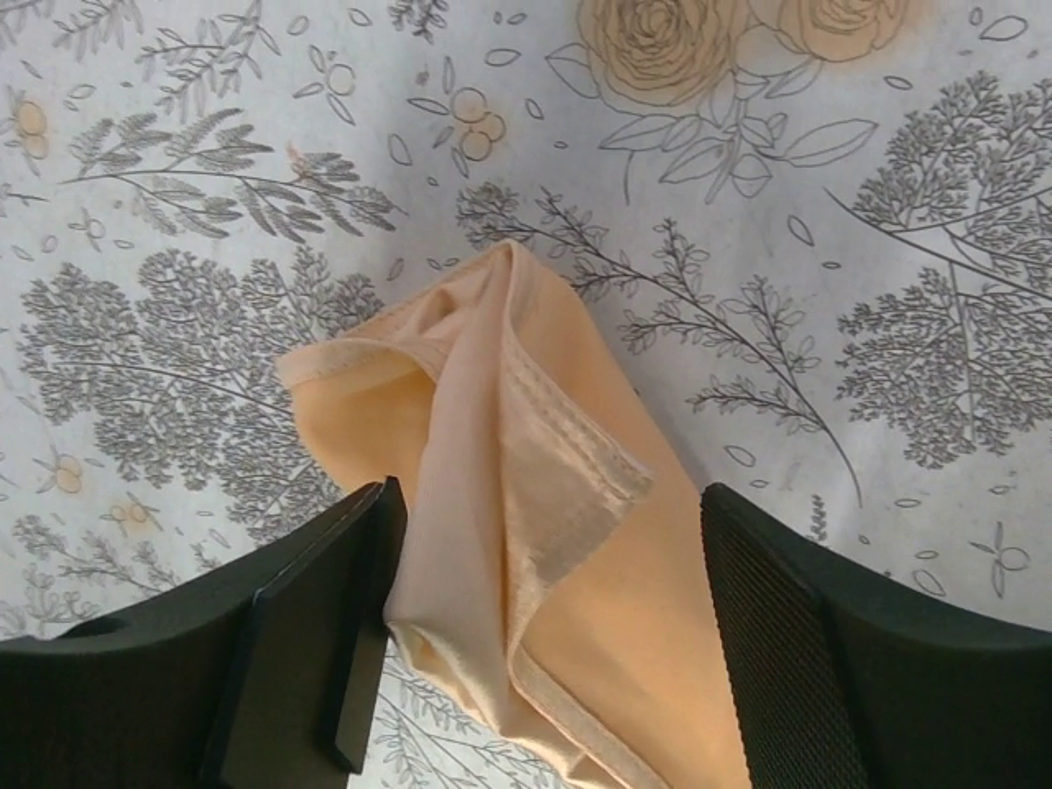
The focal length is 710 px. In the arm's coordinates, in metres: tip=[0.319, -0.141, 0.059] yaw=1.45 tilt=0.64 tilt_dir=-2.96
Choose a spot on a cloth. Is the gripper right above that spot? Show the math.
Cloth: at (466, 398)
Going straight down, the gripper lands at: (548, 491)
Offset right in the image ≈ -0.018 m
Offset up in the image ≈ 0.018 m
Image right, in the arm's axes = (cos(yaw), sin(yaw)) = (cos(1.45), sin(1.45)) = (0.121, 0.993)
Image up, in the arm's axes = (-sin(yaw), cos(yaw)) = (-0.993, 0.121)
Move = offset right × image right + offset up × image up = -0.018 × (0.121, 0.993) + 0.018 × (-0.993, 0.121) = (-0.020, -0.016) m
Goal = tip + move = (0.319, -0.141) + (-0.020, -0.016) = (0.299, -0.157) m
Length of the move = √((-0.020)² + (-0.016)²) = 0.026 m
Lined up (within 0.02 m)? 0.026 ≥ 0.02, so no
